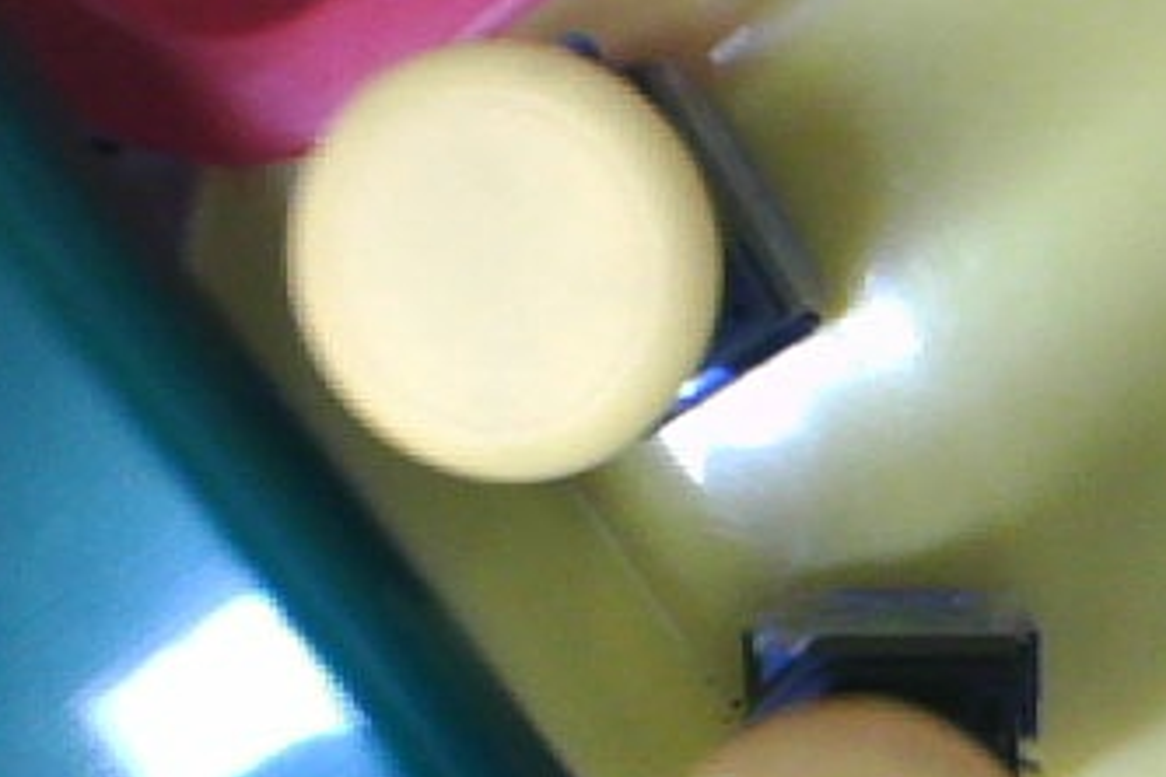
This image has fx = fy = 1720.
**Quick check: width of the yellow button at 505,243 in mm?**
approx. 39 millimeters

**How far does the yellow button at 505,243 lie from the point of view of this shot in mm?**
approx. 153 millimeters

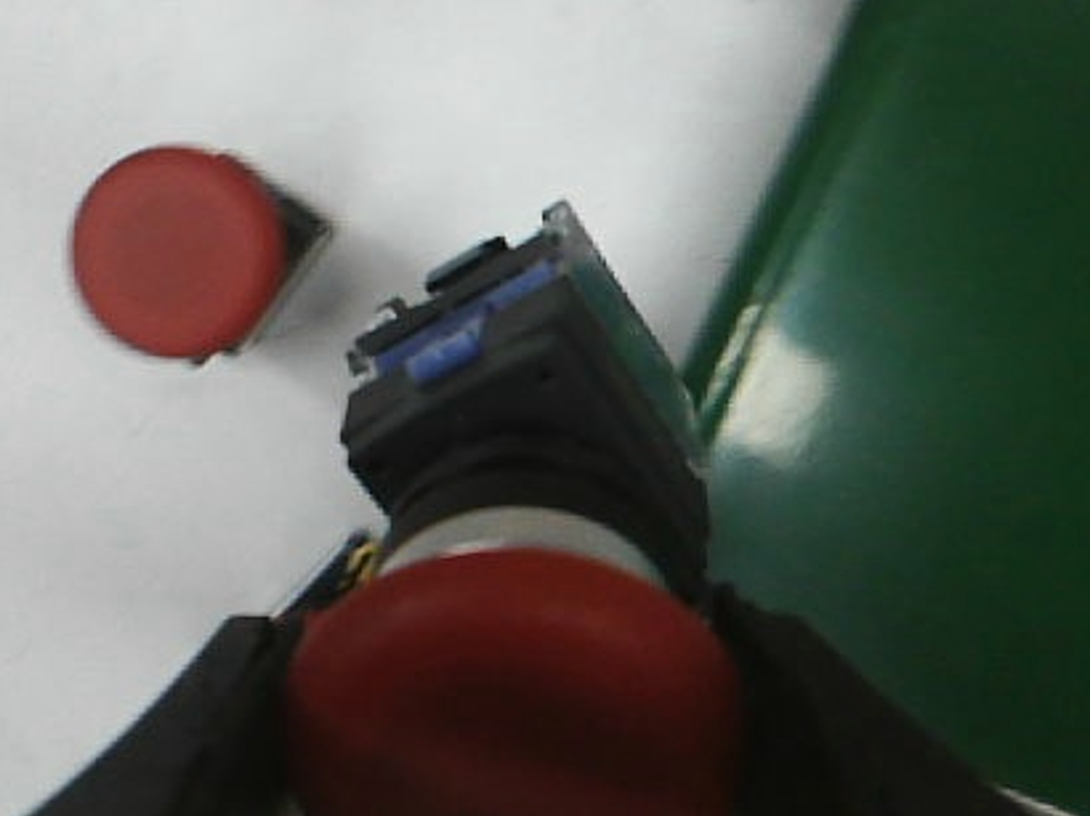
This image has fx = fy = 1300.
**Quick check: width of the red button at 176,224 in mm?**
approx. 38 millimeters

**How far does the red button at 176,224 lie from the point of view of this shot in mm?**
approx. 237 millimeters

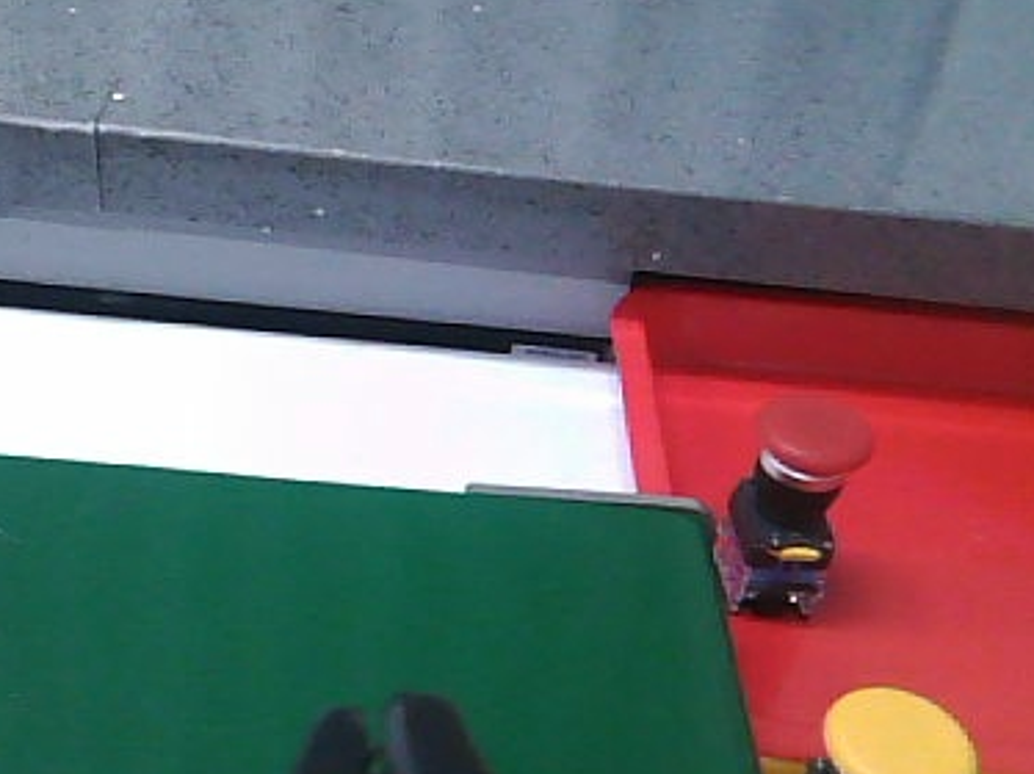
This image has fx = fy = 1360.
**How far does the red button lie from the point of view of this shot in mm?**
approx. 447 millimeters

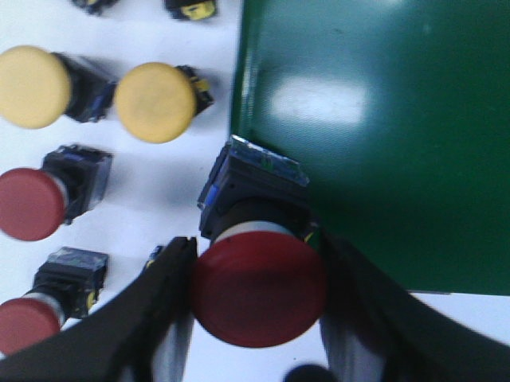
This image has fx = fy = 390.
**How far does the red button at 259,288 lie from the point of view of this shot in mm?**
approx. 100 millimeters

